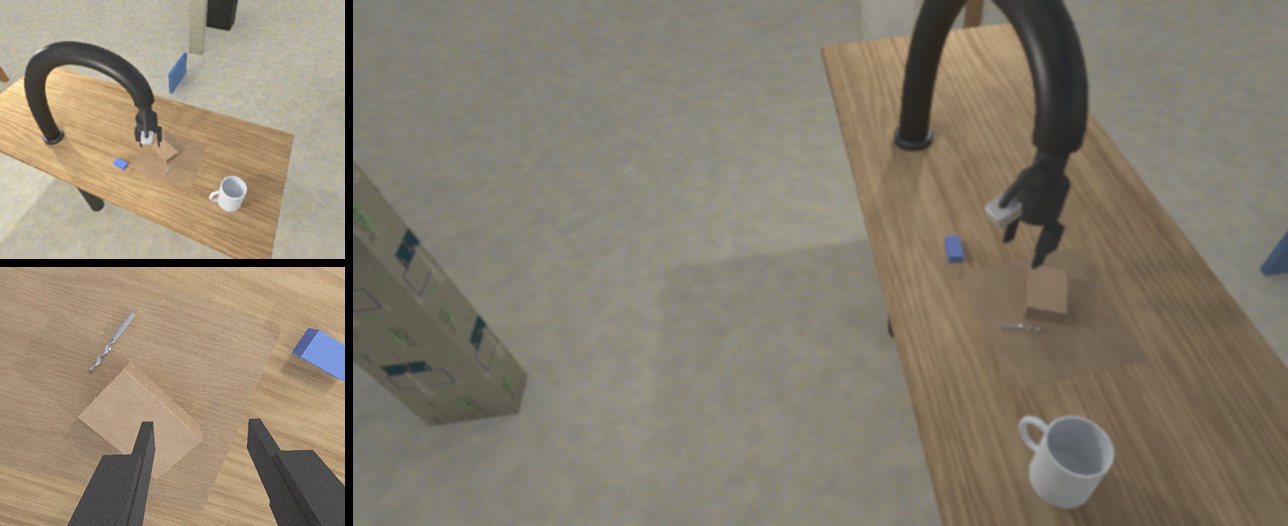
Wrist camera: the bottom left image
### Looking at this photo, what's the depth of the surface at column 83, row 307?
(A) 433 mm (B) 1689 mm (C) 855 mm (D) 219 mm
D

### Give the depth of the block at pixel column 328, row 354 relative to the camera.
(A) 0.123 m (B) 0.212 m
B

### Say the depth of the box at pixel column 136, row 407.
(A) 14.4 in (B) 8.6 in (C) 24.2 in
B

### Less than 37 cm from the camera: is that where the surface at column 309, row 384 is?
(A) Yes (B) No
A

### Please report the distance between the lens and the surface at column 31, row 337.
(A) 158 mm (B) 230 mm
B

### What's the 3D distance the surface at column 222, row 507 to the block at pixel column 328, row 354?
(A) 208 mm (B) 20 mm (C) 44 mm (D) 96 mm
A

